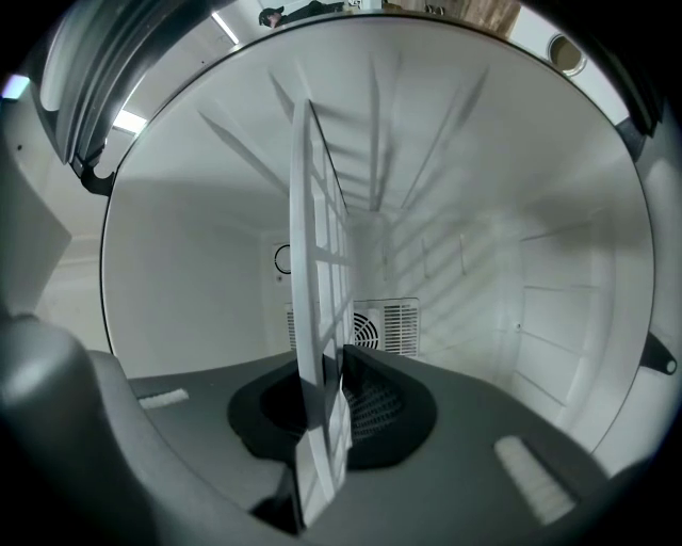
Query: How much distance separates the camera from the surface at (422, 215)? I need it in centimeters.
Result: Around 21.0 cm
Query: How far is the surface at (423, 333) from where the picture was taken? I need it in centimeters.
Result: Around 21.2 cm
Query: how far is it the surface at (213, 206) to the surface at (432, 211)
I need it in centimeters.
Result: Around 27.8 cm
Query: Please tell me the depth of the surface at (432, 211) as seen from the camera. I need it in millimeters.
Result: Around 198 mm
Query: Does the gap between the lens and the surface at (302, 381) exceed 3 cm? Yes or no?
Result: Yes
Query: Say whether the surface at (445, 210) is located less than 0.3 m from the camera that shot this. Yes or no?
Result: Yes
